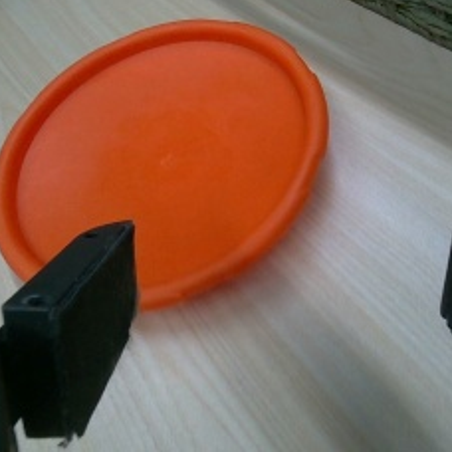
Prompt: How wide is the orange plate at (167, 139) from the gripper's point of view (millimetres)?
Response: Maybe 145 millimetres.

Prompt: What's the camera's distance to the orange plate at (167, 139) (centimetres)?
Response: About 20.2 centimetres.

